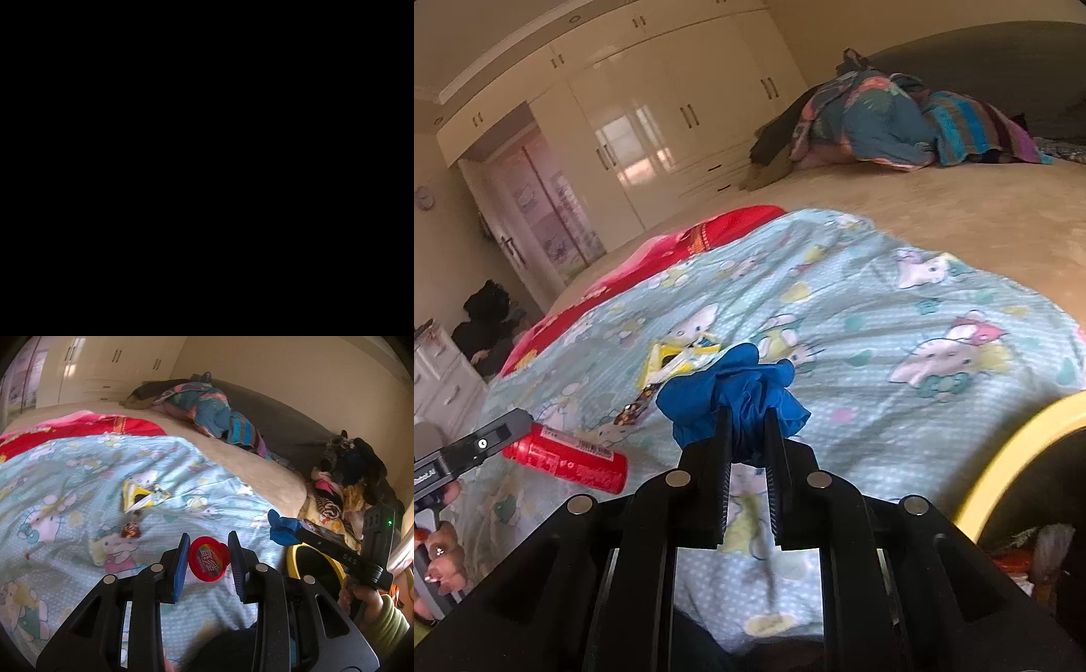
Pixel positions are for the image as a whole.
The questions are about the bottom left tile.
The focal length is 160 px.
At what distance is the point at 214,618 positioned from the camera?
0.175 m

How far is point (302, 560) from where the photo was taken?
41.4cm

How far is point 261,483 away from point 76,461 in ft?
2.359

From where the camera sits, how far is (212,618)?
17.3cm

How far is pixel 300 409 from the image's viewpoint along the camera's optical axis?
1.411 meters

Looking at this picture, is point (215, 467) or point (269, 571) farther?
point (215, 467)

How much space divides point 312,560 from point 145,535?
0.493 meters

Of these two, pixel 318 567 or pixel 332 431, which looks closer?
pixel 318 567

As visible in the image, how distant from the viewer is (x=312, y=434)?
1276 mm

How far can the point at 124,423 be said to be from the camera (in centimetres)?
54.7

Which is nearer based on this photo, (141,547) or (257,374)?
(141,547)

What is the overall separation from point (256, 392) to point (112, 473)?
6.558 ft

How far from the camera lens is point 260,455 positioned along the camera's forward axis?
119.2cm

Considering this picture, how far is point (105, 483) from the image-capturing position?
10.46 inches

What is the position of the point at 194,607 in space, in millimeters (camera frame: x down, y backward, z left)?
(138, -171, 16)

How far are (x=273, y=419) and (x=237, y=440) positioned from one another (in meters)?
0.752

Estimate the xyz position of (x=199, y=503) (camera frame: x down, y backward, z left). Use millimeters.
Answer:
(8, -390, 18)
